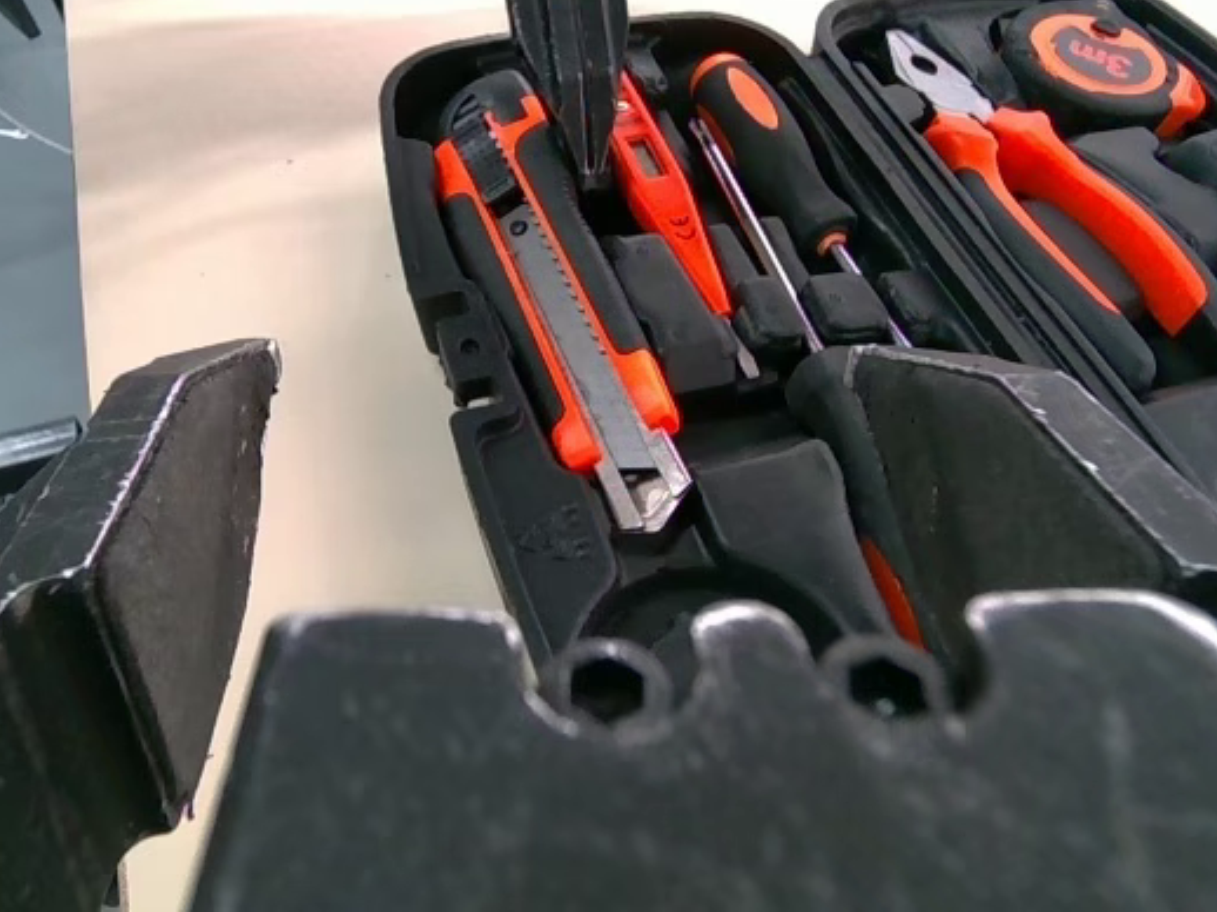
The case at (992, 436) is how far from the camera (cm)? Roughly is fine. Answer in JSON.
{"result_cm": 8}

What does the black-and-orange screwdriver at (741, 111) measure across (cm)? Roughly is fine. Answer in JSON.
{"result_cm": 2}

